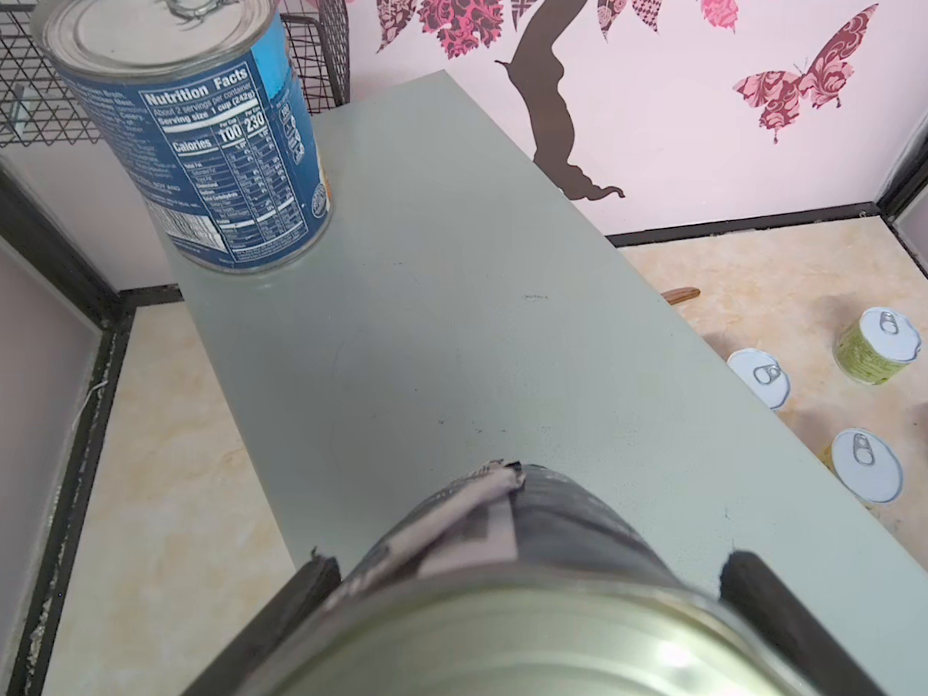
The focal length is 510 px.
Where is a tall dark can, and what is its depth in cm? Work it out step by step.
Pixel: (159, 31)
Endpoints: (119, 158), (287, 47)
Apparent size = sqrt((287 - 119)**2 + (158 - 47)**2) = 201 px
Physical size ~ 8.0 cm
Distance from the camera = focal length * physical size / apparent size = 510 * 8.0 / 201 = 20.3 cm
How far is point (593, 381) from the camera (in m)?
0.251
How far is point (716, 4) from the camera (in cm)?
56.9
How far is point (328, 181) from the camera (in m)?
0.310
